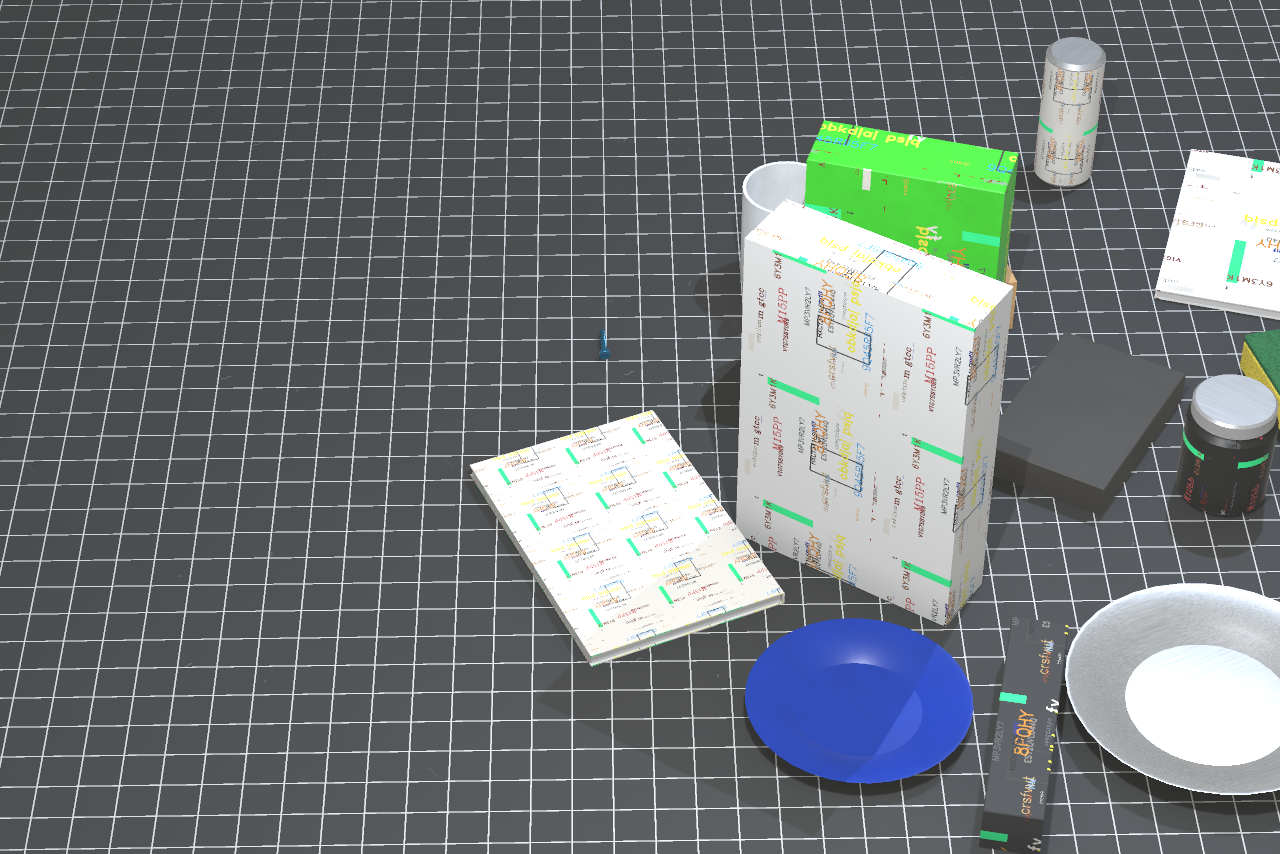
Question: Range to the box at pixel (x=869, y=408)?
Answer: Approximately 7.1 ft

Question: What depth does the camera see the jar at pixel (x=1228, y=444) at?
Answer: Approximately 7.5 ft

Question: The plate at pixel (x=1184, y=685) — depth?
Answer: Approximately 7.2 ft

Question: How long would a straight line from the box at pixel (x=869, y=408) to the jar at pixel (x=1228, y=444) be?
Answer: Approximately 1.1 ft

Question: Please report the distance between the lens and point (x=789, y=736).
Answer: Approximately 7.0 ft

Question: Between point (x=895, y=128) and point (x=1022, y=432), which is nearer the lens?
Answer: Point (x=1022, y=432)

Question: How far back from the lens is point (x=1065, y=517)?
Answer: Approximately 7.7 ft

